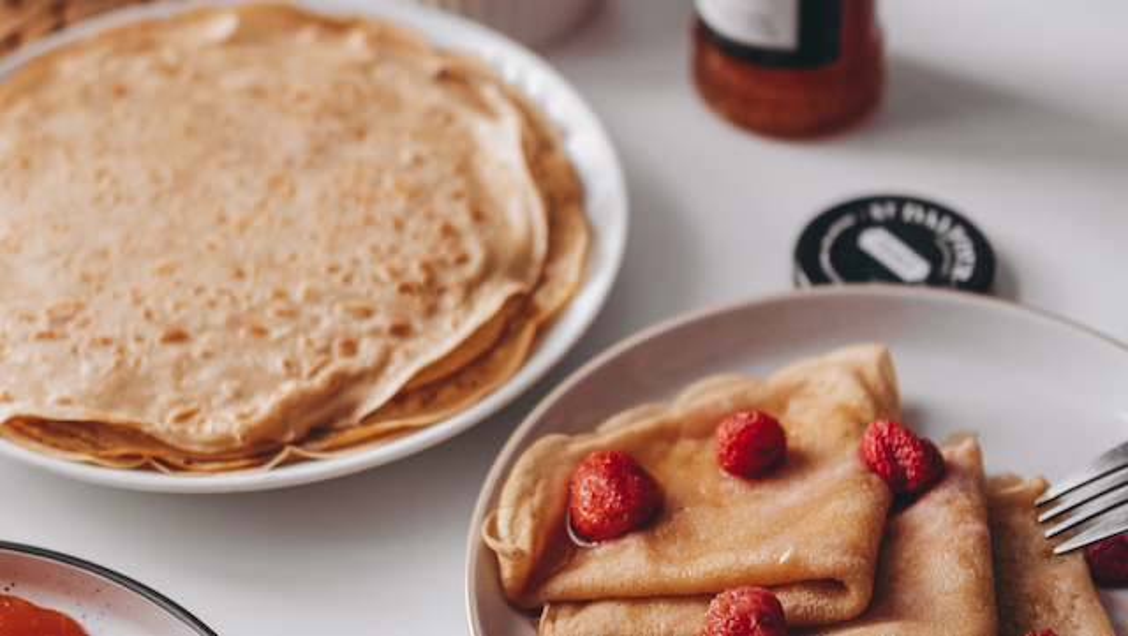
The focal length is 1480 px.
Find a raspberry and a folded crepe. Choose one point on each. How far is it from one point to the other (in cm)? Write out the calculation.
Raspberry: pixel (612, 495), depth ≈ 41.8 cm
Folded crepe: pixel (712, 504), depth ≈ 43.0 cm
Gap across the image ≈ 3.0 cm
Depth gap = 43.0 − 41.8 = 1.2 cm
Total distance = √(gap across the image² + depth gap²) = √(3.0² + 1.2²) = 3.2 cm
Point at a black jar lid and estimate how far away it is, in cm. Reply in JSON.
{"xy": [894, 245], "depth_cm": 53.7}
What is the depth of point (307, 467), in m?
0.456
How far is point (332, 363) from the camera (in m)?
0.484
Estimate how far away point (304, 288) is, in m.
0.506
